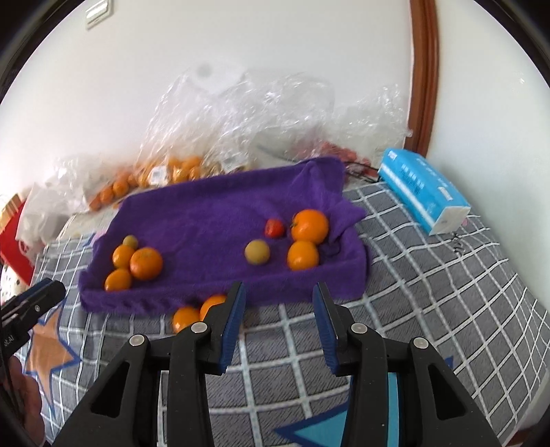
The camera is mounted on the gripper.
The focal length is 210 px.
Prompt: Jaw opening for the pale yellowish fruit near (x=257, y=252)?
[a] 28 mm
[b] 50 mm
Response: [a] 28 mm

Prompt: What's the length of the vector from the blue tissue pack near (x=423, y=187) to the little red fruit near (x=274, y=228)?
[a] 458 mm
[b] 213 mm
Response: [b] 213 mm

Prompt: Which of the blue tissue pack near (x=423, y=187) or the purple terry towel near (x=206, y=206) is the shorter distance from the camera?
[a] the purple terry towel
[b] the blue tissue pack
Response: [b] the blue tissue pack

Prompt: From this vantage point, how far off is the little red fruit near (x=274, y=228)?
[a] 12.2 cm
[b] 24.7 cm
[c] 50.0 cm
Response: [b] 24.7 cm

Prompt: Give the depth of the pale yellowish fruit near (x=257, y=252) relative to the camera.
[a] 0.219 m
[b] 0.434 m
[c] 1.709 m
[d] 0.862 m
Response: [a] 0.219 m

